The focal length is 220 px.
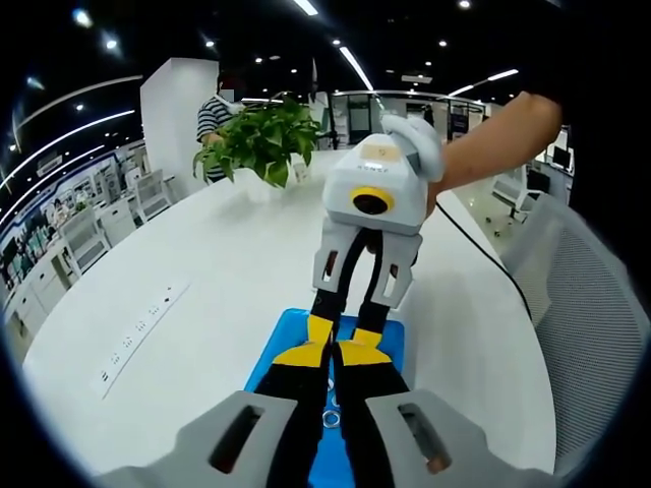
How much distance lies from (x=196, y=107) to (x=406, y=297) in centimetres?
347.0

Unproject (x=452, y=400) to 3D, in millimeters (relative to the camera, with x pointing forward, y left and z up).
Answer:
(148, -122, -156)

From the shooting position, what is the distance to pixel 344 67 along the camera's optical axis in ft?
12.249

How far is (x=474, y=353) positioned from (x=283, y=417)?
9.59 inches

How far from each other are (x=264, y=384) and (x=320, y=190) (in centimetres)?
69.2

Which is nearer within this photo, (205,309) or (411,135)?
(411,135)

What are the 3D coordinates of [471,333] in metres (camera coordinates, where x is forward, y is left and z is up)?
(0.211, -0.177, -0.112)

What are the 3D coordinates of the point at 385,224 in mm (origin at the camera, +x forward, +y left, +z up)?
(160, -41, 16)

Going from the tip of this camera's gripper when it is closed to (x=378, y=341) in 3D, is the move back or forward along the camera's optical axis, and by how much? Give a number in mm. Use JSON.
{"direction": "forward", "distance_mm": 32}

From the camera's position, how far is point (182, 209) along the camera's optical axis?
73.4cm

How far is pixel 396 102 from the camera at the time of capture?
495.5 cm

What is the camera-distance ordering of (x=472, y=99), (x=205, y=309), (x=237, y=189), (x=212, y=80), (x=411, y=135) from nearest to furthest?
(x=411, y=135), (x=205, y=309), (x=237, y=189), (x=212, y=80), (x=472, y=99)

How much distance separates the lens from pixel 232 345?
0.756 ft

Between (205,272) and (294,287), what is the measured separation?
0.190 m

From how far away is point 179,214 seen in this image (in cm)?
69.6

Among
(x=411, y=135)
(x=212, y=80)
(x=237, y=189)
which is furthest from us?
(x=212, y=80)

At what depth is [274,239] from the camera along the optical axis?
452 millimetres

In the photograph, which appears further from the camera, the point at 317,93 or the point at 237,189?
the point at 317,93

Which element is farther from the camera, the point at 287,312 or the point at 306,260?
the point at 306,260

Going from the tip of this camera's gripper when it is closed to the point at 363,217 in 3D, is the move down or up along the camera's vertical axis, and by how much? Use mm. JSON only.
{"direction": "up", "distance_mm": 80}

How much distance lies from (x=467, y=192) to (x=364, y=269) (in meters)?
3.490

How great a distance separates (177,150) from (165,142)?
26.1 centimetres

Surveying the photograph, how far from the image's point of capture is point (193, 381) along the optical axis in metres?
0.178

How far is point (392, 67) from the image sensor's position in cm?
367.5

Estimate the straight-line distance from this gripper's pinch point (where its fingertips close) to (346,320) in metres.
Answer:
0.096

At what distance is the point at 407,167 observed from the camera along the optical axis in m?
0.119

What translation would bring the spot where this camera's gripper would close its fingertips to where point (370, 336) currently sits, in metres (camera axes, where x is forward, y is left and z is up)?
(0.034, -0.027, -0.010)
